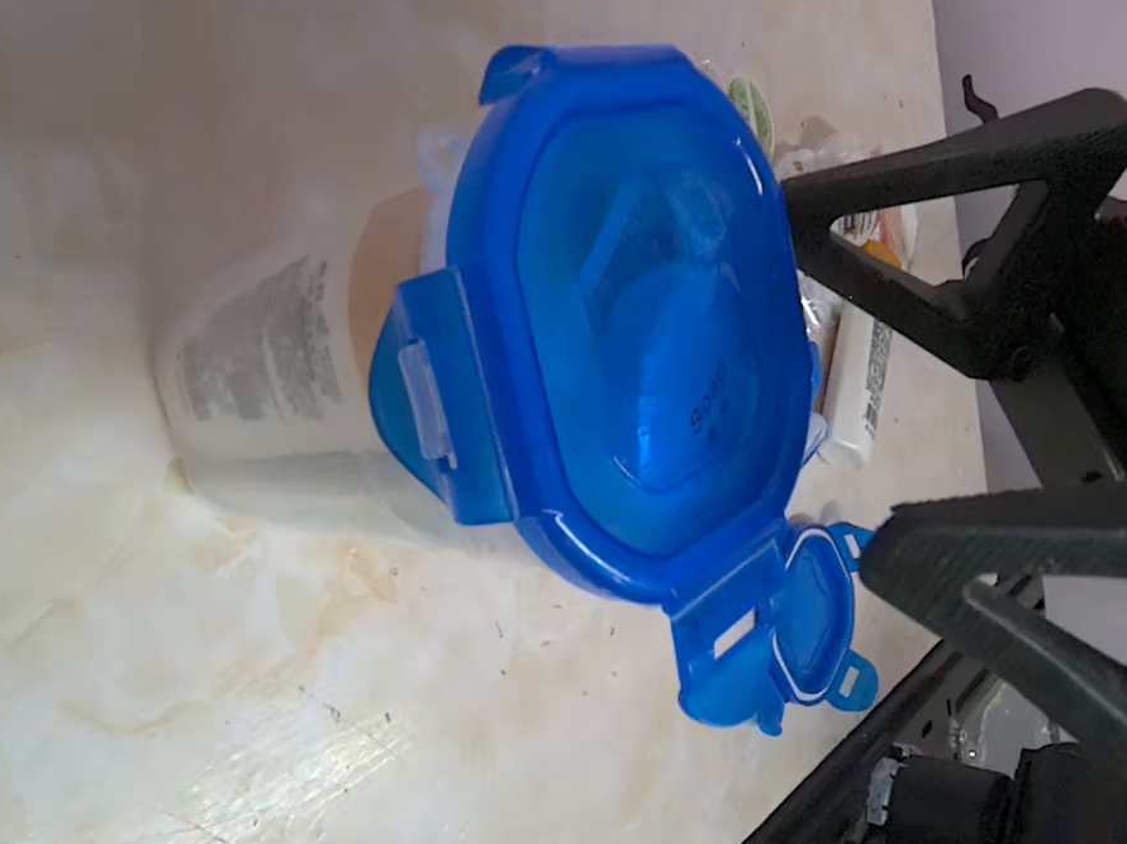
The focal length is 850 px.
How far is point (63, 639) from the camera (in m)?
0.205
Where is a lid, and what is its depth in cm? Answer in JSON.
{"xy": [594, 363], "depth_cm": 13.0}
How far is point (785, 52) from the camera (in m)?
0.455
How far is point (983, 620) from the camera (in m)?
0.133
